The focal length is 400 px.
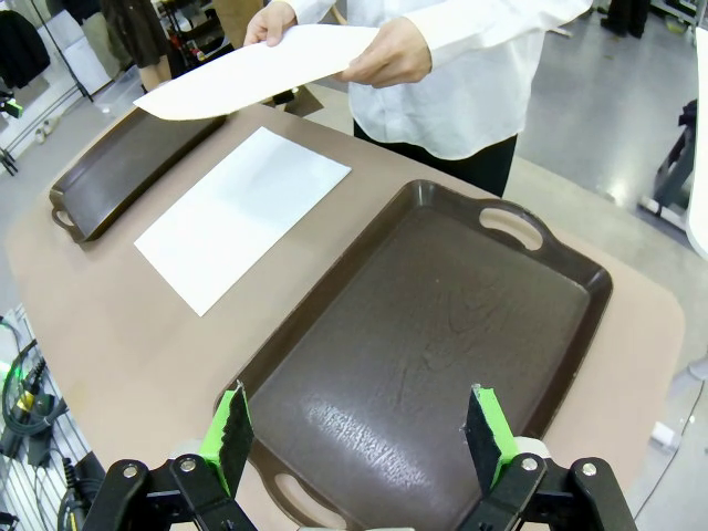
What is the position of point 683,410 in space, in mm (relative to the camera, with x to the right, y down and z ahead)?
(1214, 501, 1062)

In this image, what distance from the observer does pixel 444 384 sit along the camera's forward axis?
1.296 ft

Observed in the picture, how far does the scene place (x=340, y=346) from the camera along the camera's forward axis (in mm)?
434

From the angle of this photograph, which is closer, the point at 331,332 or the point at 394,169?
the point at 331,332

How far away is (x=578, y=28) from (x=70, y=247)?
11.635 ft

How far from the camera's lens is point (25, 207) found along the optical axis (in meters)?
2.240

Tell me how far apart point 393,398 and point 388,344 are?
60mm

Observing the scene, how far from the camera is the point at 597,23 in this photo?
247.9 centimetres

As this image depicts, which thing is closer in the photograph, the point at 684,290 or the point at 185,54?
the point at 684,290

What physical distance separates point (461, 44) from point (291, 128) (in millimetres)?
360

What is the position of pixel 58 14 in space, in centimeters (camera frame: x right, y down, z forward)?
(-269.6, -236.0, 226.8)

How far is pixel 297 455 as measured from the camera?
377 mm

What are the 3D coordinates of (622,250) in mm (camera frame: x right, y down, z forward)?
(1134, -110, 1441)

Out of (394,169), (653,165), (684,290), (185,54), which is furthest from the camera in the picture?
(185,54)

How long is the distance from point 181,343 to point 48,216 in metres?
0.537

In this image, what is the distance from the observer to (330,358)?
1.402ft

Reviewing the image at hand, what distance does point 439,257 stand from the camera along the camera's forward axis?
1.552ft

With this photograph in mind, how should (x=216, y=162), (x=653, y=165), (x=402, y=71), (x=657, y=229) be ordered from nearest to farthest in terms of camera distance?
(x=402, y=71) → (x=216, y=162) → (x=657, y=229) → (x=653, y=165)

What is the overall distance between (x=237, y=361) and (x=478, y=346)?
0.895 ft

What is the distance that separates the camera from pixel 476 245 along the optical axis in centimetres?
47.4

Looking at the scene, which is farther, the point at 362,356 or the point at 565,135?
the point at 565,135

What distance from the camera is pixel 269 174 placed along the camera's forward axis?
0.601 metres

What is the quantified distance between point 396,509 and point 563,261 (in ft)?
1.086
